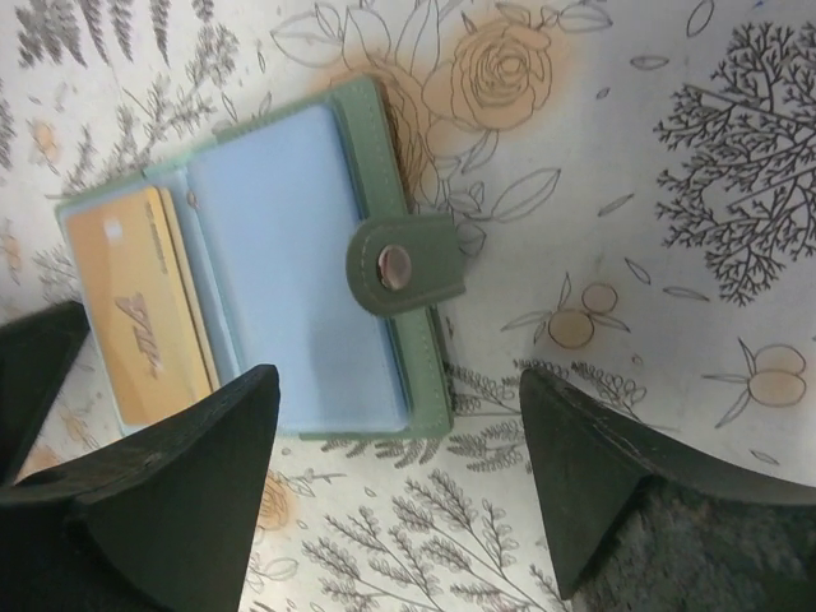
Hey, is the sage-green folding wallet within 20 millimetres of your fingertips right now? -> no
